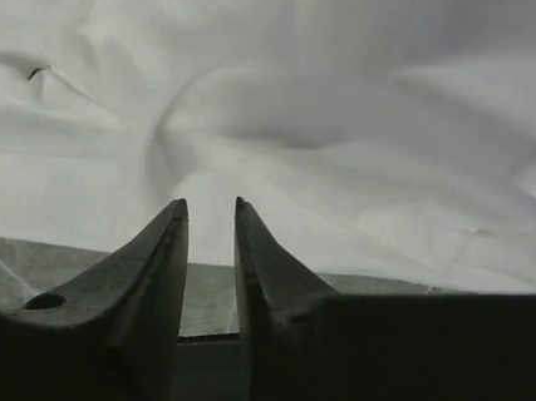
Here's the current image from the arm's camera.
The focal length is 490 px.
Q: Looking at this frame, how far are the fingertips from the white cloth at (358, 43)?
A. 16.7 centimetres B. 8.2 centimetres C. 4.0 centimetres
A: B
